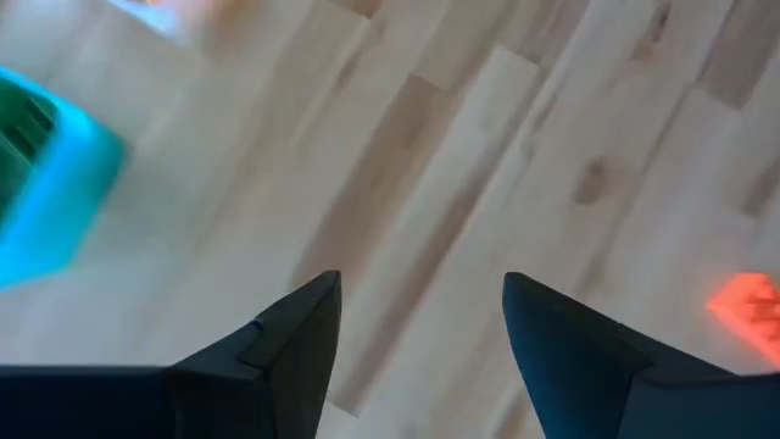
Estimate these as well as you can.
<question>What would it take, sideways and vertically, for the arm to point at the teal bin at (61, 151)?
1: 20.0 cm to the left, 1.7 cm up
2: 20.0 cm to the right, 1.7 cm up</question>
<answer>1</answer>
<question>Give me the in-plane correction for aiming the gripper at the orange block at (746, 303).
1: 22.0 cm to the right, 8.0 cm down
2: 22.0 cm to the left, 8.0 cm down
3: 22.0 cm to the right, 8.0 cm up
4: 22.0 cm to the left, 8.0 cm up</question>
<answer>1</answer>
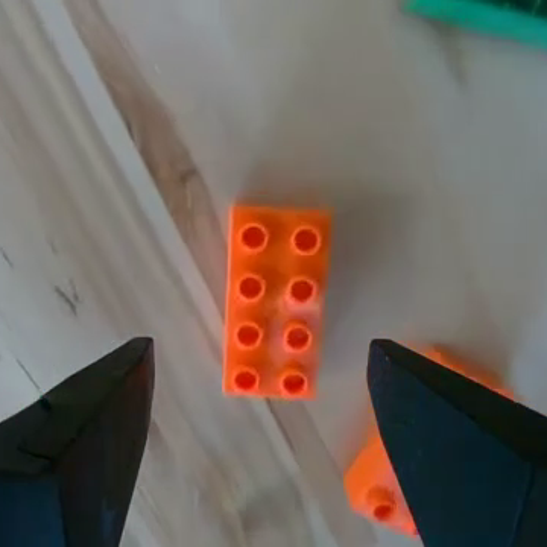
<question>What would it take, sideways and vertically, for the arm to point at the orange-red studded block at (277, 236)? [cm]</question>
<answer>0.6 cm to the right, 1.5 cm up.</answer>
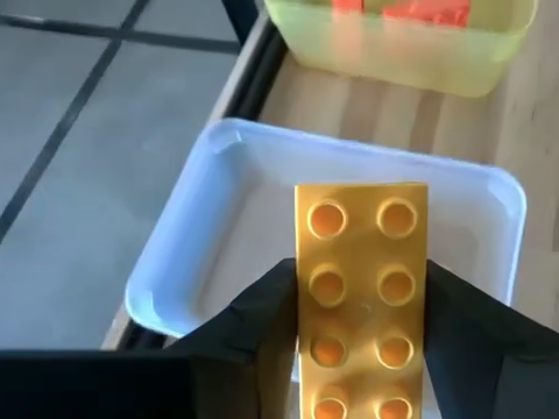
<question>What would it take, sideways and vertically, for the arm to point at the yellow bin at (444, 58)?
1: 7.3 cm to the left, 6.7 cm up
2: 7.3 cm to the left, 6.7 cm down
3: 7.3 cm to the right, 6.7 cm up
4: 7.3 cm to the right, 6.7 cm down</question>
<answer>3</answer>
